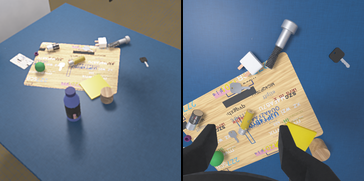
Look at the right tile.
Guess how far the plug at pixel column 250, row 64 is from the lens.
Somewhere near 10.9 in.
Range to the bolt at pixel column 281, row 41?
It's roughly 10.4 in from the lens.
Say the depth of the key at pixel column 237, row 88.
The key at pixel column 237, row 88 sits about 12.4 in away.
